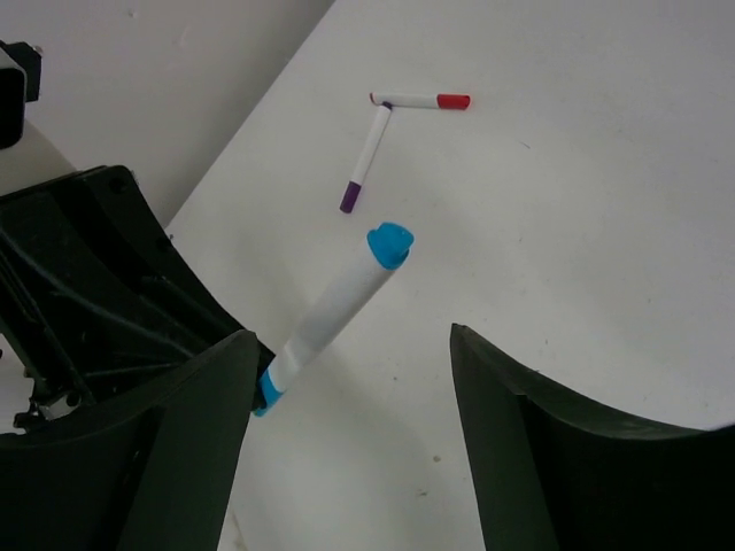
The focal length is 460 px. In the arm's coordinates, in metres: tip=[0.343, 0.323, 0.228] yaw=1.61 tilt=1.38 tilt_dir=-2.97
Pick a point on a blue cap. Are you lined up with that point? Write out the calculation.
Blue cap: pixel (388, 241)
Spot straight below the gripper: (353, 337)
Gap right in the picture ≈ 0.033 m
Gap up in the picture ≈ 0.011 m
Picture right, in the arm's axes = (cos(yaw), sin(yaw)) = (cos(1.61), sin(1.61)) = (-0.039, 0.999)
Picture up, in the arm's axes = (-sin(yaw), cos(yaw)) = (-0.999, -0.039)
Move = gap right × picture right + gap up × picture up = 0.033 × (-0.039, 0.999) + 0.011 × (-0.999, -0.039) = (-0.012, 0.033) m
Target = tip + move = (0.343, 0.323) + (-0.012, 0.033) = (0.331, 0.356) m
Length of the move = √((-0.012)² + 0.033²) = 0.035 m
Lined up (within 0.02 m)? 0.035 ≥ 0.02, so no
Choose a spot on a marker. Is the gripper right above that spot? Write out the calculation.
Marker: pixel (381, 119)
Spot straight below the gripper: (353, 337)
Gap right in the picture ≈ -0.099 m (as if seen from straight overhead; perspective puts the point's pixel right of the landing spot)
Gap up in the picture ≈ 0.303 m
Picture right, in the arm's axes = (cos(yaw), sin(yaw)) = (cos(1.61), sin(1.61)) = (-0.039, 0.999)
Picture up, in the arm's axes = (-sin(yaw), cos(yaw)) = (-0.999, -0.039)
Move = gap right × picture right + gap up × picture up = -0.099 × (-0.039, 0.999) + 0.303 × (-0.999, -0.039) = (-0.299, -0.111) m
Target = tip + move = (0.343, 0.323) + (-0.299, -0.111) = (0.044, 0.212) m
Length of the move = √((-0.299)² + (-0.111)²) = 0.319 m
Lined up (within 0.02 m)? 0.319 ≥ 0.02, so no
